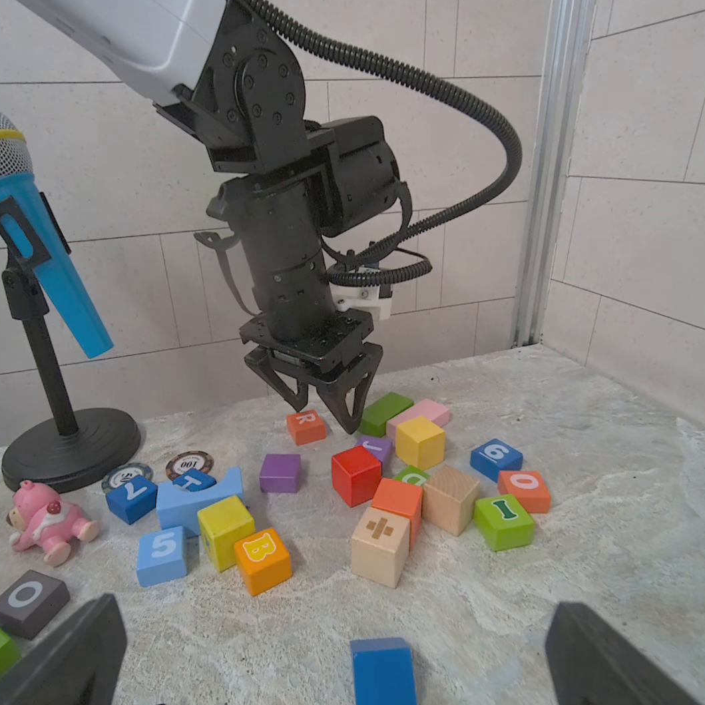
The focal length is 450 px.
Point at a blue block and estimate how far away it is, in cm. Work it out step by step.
Pixel: (381, 656)
Edges: (354, 683), (414, 677)
Apparent size = sqrt((414 - 354)^2 + (683 - 677)^2) = 60 px
Real size: about 3.1 cm
Distance = focal length * real size / apparent size = 450 * 3.1 / 60 = 23.2 cm
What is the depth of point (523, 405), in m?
0.48
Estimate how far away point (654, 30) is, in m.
0.45
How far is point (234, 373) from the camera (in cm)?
58.8
